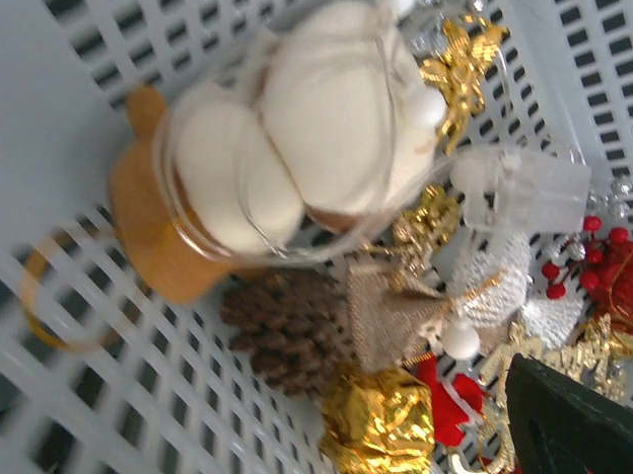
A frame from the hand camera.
pixel (307, 408) depth (from camera) ... 173 mm
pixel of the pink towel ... No pink towel in this image
camera range to the pinecone ... 160 mm
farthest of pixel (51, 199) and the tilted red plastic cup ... Not in view
